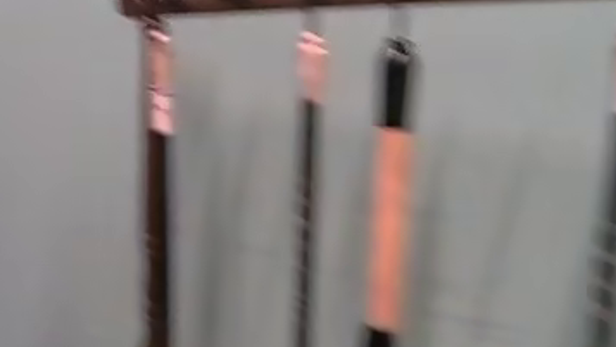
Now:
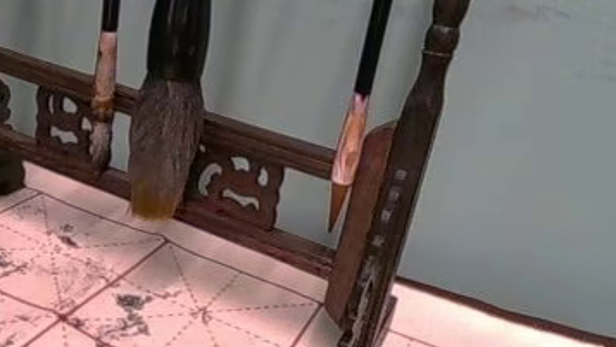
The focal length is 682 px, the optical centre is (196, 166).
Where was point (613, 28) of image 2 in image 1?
out of view
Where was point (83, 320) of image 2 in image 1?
out of view
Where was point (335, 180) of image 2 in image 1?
out of view
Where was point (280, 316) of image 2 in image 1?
out of view
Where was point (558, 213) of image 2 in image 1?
out of view
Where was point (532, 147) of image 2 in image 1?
out of view
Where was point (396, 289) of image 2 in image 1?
out of view
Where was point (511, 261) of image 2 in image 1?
out of view
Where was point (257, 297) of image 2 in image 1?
out of view
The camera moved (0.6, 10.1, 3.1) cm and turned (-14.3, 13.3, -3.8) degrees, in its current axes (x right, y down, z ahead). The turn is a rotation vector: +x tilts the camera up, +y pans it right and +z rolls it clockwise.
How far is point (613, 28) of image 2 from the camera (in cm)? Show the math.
Same point in image 1: out of view, so can't triangulate
Depth ≈ 32.7 cm
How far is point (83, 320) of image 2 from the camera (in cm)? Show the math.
Same point in image 1: out of view, so can't triangulate
Depth ≈ 33.1 cm
